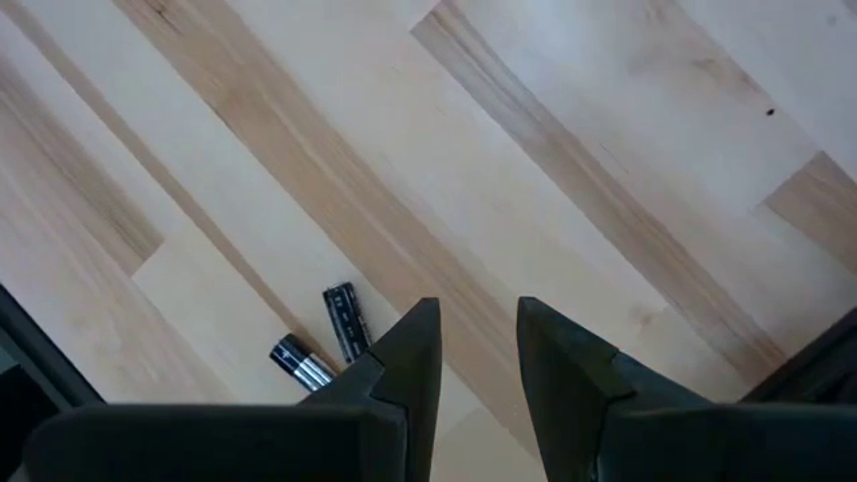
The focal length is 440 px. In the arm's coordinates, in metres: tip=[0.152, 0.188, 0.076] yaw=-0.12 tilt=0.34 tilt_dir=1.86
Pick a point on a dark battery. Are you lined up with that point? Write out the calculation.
Dark battery: pixel (340, 296)
Spot straight below the gripper: (484, 277)
Offset right in the image ≈ -0.063 m
Offset up in the image ≈ -0.009 m
Image right, in the arm's axes = (cos(yaw), sin(yaw)) = (cos(-0.12), sin(-0.12)) = (0.993, -0.120)
Image up, in the arm's axes = (-sin(yaw), cos(yaw)) = (0.120, 0.993)
Move = offset right × image right + offset up × image up = -0.063 × (0.993, -0.120) + (-0.009) × (0.120, 0.993) = (-0.064, -0.001) m
New position = tip + move = (0.152, 0.188) + (-0.064, -0.001) = (0.088, 0.187) m
Distance to move = √((-0.064)² + (-0.001)²) = 0.064 m
Lined up (within 0.02 m)? 0.064 ≥ 0.02, so no
